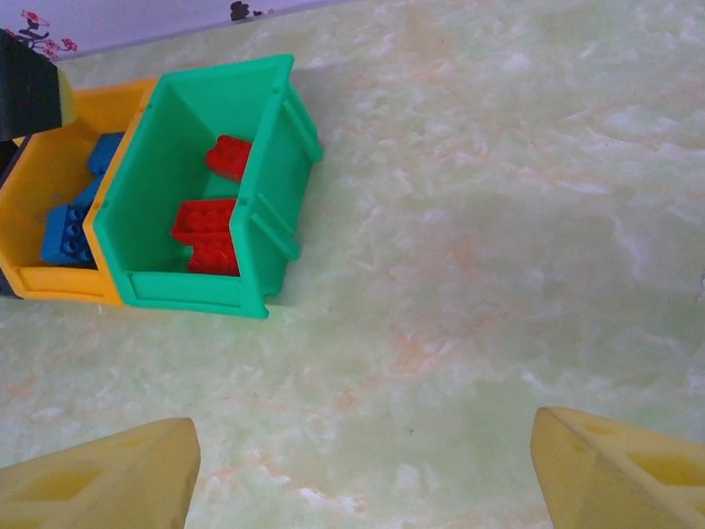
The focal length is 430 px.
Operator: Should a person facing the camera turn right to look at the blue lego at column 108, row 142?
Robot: yes
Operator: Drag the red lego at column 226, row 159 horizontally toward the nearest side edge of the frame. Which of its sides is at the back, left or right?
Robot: right
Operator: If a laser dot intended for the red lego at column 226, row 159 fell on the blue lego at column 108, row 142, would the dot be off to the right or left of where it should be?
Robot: left
